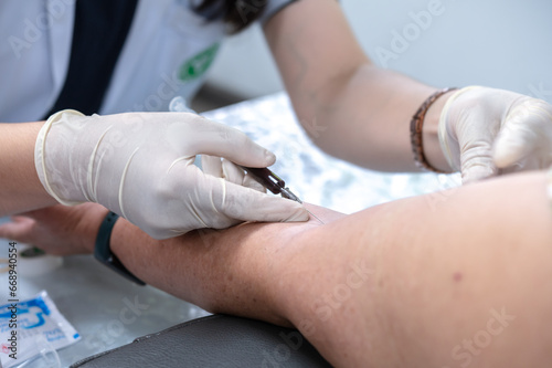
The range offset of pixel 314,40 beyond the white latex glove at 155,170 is twenty-two centimetres.
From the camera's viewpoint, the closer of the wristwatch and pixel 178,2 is the wristwatch.
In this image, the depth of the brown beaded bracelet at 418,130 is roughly sixty-four centimetres.
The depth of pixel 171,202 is fifty-one centimetres.
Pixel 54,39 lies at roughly sixty-six centimetres from the camera.
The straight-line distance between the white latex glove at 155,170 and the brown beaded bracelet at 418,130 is twenty-four centimetres.
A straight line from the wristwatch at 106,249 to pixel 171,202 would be twelve centimetres long.
